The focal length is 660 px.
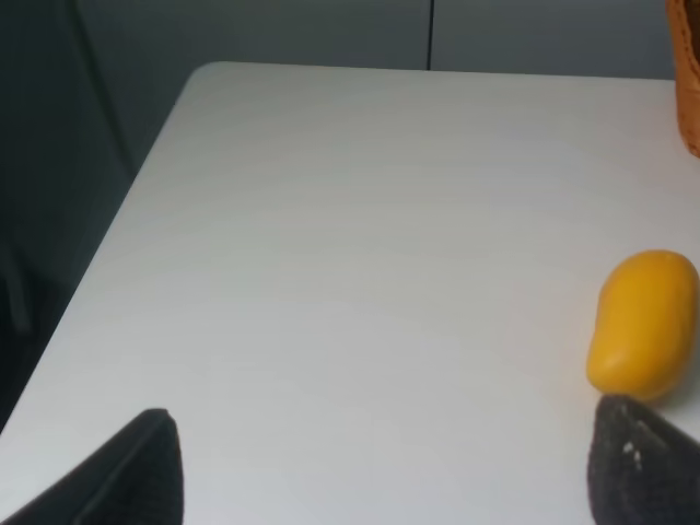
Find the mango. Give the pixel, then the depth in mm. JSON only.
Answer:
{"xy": [642, 325], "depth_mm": 376}

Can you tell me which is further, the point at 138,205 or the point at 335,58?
the point at 335,58

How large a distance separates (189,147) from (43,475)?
0.974 ft

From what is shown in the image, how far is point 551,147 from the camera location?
56.9cm

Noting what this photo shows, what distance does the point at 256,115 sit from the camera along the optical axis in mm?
602

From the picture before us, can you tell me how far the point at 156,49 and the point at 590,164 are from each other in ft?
1.680

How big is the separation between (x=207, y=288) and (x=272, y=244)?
0.197 feet

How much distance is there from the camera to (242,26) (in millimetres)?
752

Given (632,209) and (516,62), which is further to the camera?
(516,62)

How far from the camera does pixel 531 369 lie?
414mm

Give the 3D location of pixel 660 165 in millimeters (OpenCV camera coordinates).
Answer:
(256, -77, 553)

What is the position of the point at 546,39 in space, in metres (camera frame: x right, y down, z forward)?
(0.213, -0.236, 0.723)

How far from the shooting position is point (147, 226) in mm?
504

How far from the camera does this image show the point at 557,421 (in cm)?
38.9

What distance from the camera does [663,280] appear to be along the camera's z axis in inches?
15.40

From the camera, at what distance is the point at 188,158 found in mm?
562

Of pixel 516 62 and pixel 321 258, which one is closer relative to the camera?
pixel 321 258

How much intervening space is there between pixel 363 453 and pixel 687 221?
31.4cm
